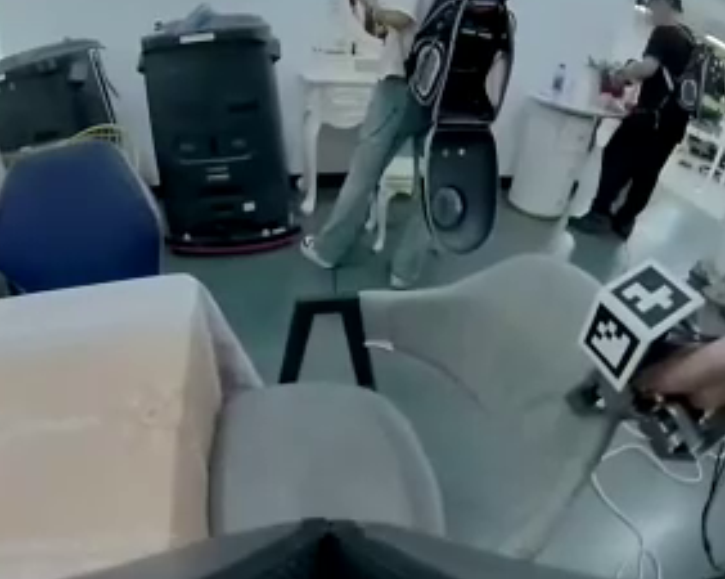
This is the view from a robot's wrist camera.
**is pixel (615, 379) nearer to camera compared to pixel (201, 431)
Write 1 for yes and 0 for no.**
1

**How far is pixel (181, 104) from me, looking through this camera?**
4.8 ft

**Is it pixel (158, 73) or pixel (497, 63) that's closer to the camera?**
pixel (497, 63)

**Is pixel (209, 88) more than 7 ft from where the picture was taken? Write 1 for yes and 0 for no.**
0

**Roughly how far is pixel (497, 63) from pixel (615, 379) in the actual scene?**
4.0 ft

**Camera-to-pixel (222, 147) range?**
5.3 ft

